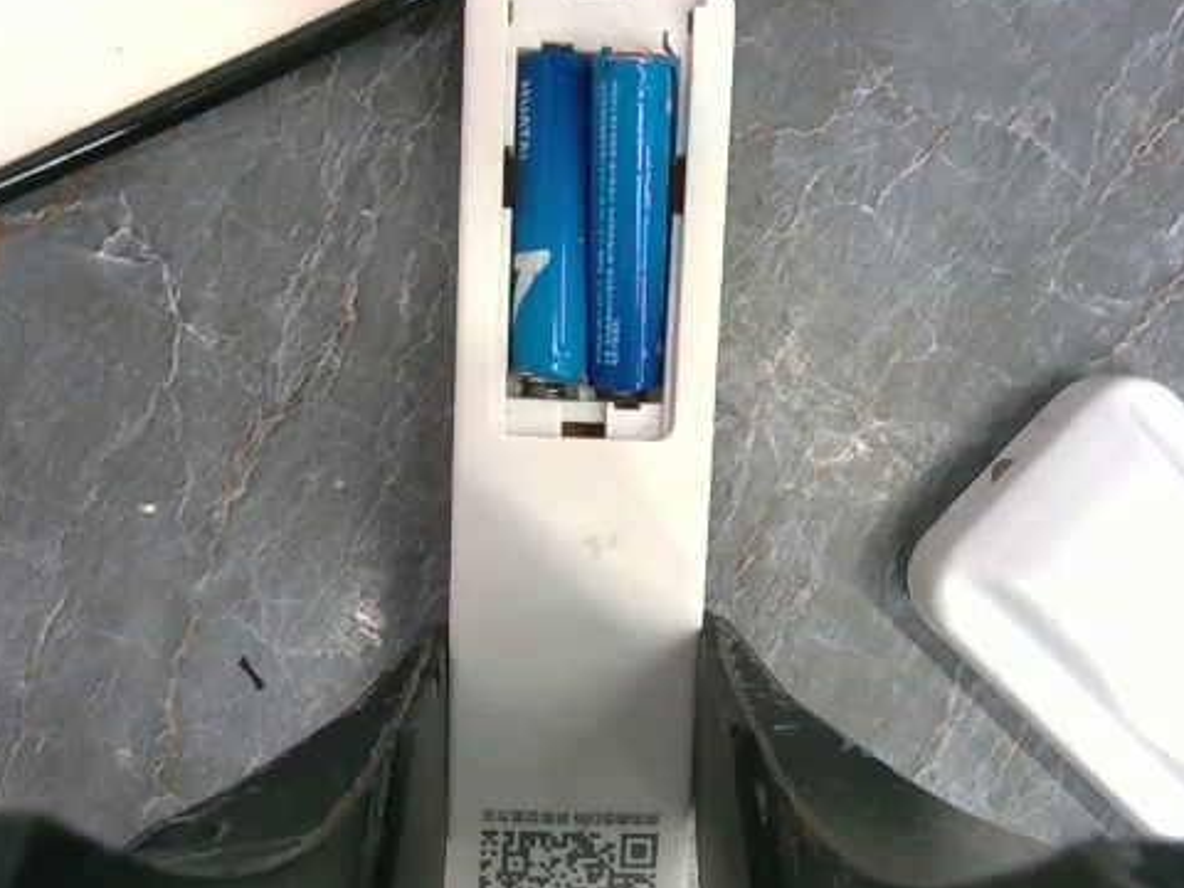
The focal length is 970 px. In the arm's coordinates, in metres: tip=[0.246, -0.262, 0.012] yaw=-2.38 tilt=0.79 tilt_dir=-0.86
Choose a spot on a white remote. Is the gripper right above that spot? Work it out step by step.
White remote: at (573, 521)
Where the gripper would land: (577, 649)
Error right in the picture ≈ -0.001 m
Error up in the picture ≈ 0.021 m
Picture right, in the arm's axes = (cos(yaw), sin(yaw)) = (cos(-2.38), sin(-2.38)) = (-0.724, -0.690)
Picture up, in the arm's axes = (-sin(yaw), cos(yaw)) = (0.690, -0.724)
Move = error right × picture right + error up × picture up = -0.001 × (-0.724, -0.690) + 0.021 × (0.690, -0.724) = (0.015, -0.015) m
Goal = tip + move = (0.246, -0.262) + (0.015, -0.015) = (0.261, -0.277) m
Length of the move = √(0.015² + (-0.015)²) = 0.021 m
Lined up (within 0.02 m)? 0.021 ≥ 0.02, so no
